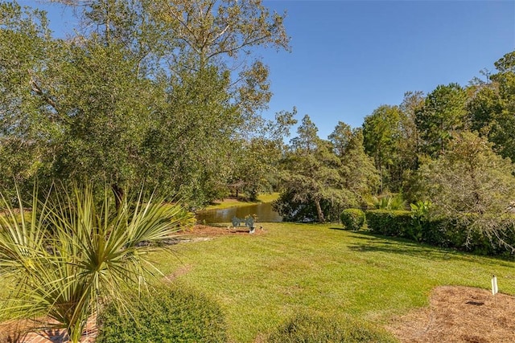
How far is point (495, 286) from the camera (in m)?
4.465
